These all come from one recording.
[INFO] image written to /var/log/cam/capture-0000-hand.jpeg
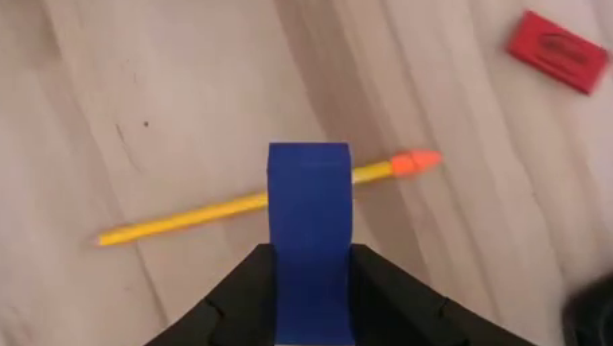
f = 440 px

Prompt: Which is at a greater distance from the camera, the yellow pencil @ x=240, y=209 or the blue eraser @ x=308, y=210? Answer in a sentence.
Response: Of the yellow pencil @ x=240, y=209 and the blue eraser @ x=308, y=210, the more remote from the camera is the yellow pencil.

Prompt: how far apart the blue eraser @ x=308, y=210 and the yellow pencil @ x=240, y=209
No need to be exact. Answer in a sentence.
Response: The direct distance between the blue eraser @ x=308, y=210 and the yellow pencil @ x=240, y=209 works out to 13 cm.

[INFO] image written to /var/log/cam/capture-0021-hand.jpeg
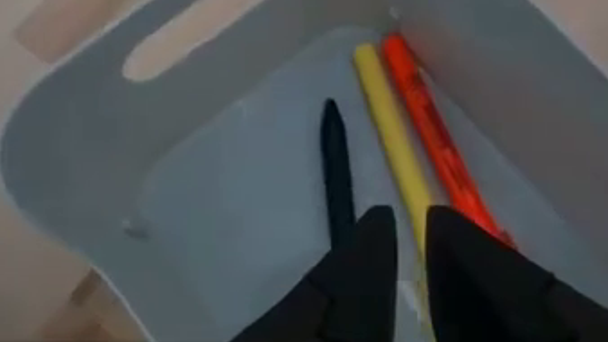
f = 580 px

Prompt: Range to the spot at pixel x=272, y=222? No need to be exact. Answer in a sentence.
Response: The camera sees the spot at pixel x=272, y=222 at a depth of 23 cm.

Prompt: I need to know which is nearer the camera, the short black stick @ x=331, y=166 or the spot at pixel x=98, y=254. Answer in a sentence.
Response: Of the short black stick @ x=331, y=166 and the spot at pixel x=98, y=254, the lower depth value goes to the spot at pixel x=98, y=254.

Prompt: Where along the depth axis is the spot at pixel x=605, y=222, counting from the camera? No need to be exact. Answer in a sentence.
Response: The distance between the lens and the spot at pixel x=605, y=222 is 19 cm.

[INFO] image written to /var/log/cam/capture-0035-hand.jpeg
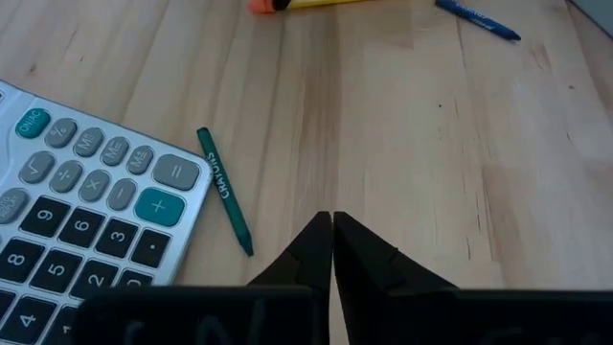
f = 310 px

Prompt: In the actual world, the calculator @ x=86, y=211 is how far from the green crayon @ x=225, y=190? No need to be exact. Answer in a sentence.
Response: The real-world distance between the calculator @ x=86, y=211 and the green crayon @ x=225, y=190 is approximately 7 cm.

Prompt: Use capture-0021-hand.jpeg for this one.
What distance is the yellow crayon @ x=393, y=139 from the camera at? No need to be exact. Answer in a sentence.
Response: Measured from the camera, the yellow crayon @ x=393, y=139 is 22 cm away.

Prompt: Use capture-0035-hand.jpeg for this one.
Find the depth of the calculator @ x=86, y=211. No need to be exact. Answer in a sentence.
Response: The distance between the lens and the calculator @ x=86, y=211 is 16 cm.

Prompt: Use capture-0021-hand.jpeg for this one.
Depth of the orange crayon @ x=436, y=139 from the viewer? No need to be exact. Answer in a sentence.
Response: Relative to the camera, the orange crayon @ x=436, y=139 sits at a depth of 22 cm.

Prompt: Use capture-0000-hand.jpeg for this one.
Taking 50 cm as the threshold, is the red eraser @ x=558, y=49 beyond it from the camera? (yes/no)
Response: no

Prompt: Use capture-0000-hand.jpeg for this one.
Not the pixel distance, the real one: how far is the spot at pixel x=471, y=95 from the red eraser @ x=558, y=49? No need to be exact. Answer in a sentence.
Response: Taking depth into account, the spot at pixel x=471, y=95 and the red eraser @ x=558, y=49 are 4 cm apart.

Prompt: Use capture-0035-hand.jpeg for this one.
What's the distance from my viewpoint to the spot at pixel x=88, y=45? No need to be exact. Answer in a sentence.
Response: The camera's distance to the spot at pixel x=88, y=45 comes out to 22 cm.

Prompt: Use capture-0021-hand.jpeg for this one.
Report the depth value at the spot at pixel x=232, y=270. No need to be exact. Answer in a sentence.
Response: The camera sees the spot at pixel x=232, y=270 at a depth of 22 cm.

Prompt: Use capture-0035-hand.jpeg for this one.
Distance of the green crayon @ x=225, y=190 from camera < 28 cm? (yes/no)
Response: yes

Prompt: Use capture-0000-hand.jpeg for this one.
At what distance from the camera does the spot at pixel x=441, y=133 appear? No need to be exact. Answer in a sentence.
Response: The range from the camera to the spot at pixel x=441, y=133 is 23 cm.

